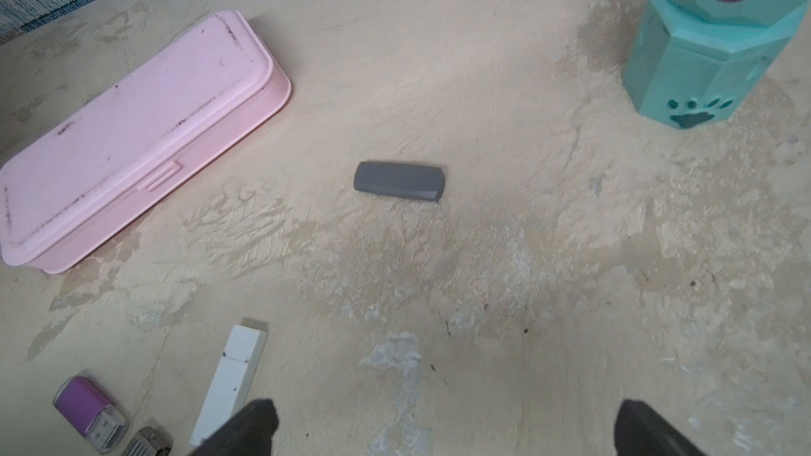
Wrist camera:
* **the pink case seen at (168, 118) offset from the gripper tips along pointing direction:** 176 mm
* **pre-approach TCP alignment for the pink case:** left 185 mm, up 37 mm
